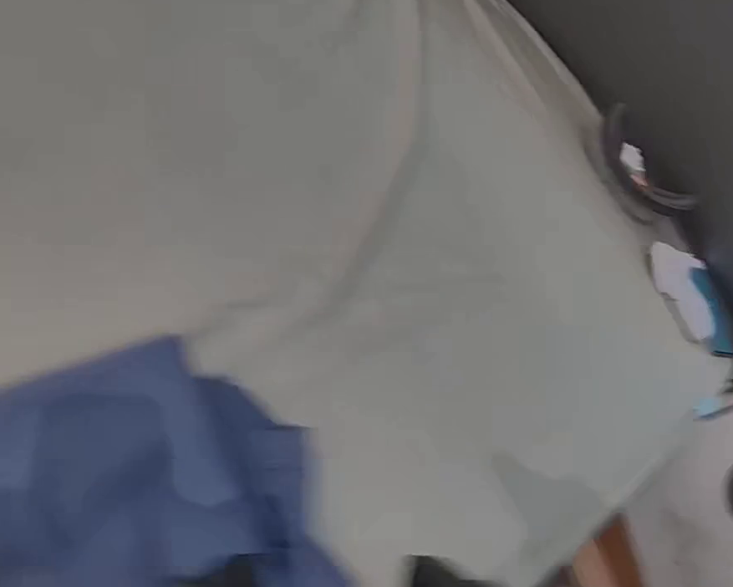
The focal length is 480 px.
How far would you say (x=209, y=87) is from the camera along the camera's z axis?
0.34 meters

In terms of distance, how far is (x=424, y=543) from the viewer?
0.786 ft

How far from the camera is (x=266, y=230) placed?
0.965 ft

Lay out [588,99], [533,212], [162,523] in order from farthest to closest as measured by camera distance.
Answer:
[588,99] → [533,212] → [162,523]

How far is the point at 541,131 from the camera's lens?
568mm

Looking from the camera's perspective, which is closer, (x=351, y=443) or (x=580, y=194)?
(x=351, y=443)

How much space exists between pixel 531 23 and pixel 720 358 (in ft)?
2.20

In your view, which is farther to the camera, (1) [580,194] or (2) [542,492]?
(1) [580,194]

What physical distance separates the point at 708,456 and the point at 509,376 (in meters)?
0.56

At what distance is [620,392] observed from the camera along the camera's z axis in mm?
395

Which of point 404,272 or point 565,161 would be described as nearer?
point 404,272

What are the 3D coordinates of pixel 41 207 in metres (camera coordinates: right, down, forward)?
(-0.184, -0.055, 0.230)

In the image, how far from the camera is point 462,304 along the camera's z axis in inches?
13.51

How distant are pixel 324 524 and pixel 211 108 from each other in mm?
291

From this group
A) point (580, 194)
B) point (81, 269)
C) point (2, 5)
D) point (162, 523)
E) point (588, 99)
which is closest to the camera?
point (162, 523)

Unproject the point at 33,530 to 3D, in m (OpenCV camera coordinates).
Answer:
(-0.145, 0.100, 0.155)

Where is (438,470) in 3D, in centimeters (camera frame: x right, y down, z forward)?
(4.4, 10.4, 26.7)

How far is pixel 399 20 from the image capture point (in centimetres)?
54.6

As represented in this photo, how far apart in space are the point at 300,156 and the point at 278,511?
0.799 ft

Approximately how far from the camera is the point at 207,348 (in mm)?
239

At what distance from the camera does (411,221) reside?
0.36 m

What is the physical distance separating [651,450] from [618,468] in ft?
0.22

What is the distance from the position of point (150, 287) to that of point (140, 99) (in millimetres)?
155
